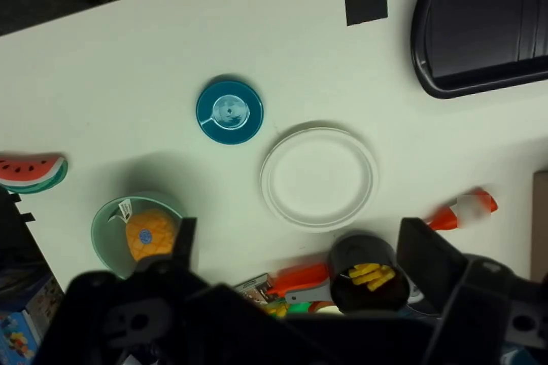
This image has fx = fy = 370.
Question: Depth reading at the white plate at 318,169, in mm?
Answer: 570

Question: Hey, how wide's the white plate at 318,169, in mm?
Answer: 173

